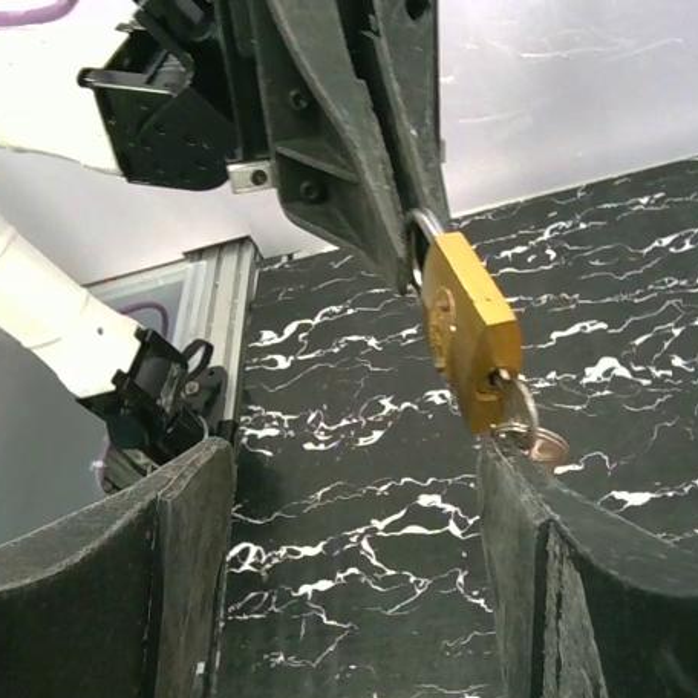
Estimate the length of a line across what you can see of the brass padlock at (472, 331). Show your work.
True size: about 4.5 cm
Edge pixels: (440, 228), (500, 419)
Size in pixels = sqrt((500 - 440)^2 + (419 - 228)^2) = 200 px
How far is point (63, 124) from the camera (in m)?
0.32
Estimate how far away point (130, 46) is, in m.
0.31
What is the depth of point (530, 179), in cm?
78.6
